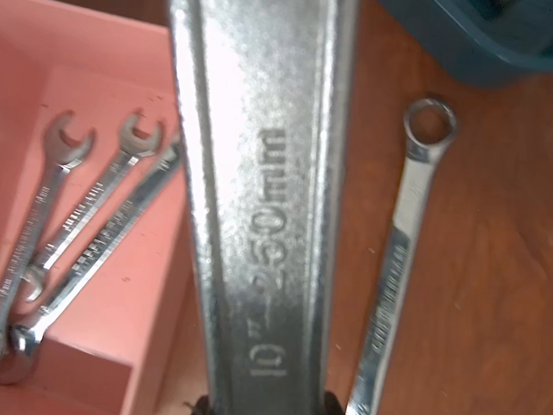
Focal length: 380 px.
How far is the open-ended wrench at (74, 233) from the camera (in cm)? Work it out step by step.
Actual size ≈ 13.3 cm
Endpoints: (29, 301), (140, 136)
Apparent size = √((140 - 29)² + (301 - 136)²) = 199 px
Distance = focal length × actual size / apparent size = 380 × 13.3 / 199 = 25.4 cm
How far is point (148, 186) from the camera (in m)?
0.263
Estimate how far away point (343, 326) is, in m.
0.255
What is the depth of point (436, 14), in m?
0.206
